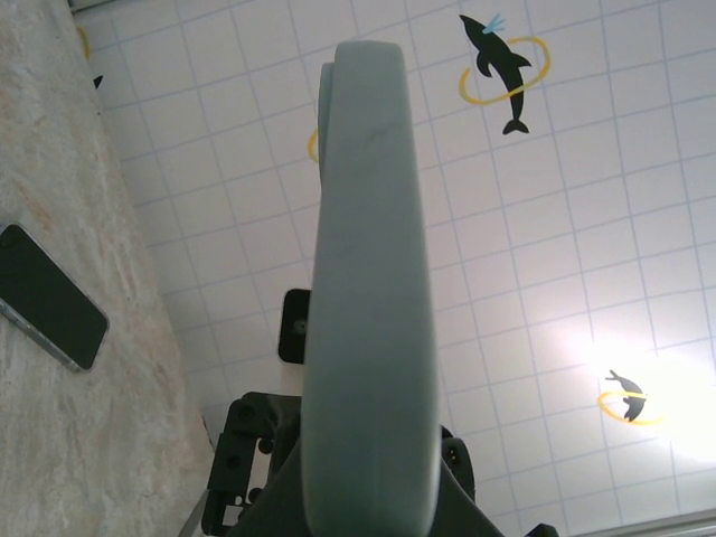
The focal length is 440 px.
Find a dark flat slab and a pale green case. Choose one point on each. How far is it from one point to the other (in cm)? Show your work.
Dark flat slab: pixel (45, 295), depth ≈ 40.1 cm
Pale green case: pixel (364, 281), depth ≈ 5.1 cm
Gap in the image plane ≈ 29.0 cm
Depth gap = 40.1 − 5.1 = 35.0 cm
Total distance = √(gap in the image plane² + depth gap²) = √(29.0² + 35.0²) = 45.5 cm
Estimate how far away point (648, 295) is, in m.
0.69
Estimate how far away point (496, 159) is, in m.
0.66
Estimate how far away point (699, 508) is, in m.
0.74
